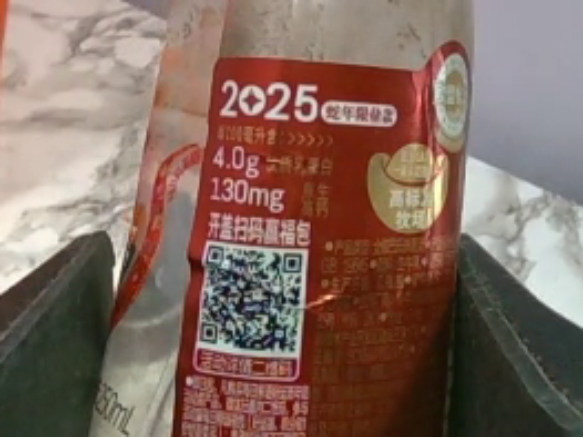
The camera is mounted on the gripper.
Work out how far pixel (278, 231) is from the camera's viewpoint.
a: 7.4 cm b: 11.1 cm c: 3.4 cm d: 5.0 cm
b: 11.1 cm
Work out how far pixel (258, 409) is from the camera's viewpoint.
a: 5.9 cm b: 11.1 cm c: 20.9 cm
b: 11.1 cm
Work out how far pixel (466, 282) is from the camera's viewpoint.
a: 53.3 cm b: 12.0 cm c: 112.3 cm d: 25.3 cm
b: 12.0 cm
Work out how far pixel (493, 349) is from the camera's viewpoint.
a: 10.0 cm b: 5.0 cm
a: 10.0 cm
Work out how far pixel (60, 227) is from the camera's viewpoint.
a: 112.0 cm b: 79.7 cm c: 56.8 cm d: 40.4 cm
c: 56.8 cm
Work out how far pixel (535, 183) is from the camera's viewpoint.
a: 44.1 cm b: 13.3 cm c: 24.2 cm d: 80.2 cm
d: 80.2 cm
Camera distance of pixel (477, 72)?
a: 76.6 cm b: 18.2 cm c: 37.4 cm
a: 76.6 cm
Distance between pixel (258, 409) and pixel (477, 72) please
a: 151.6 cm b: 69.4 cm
b: 69.4 cm
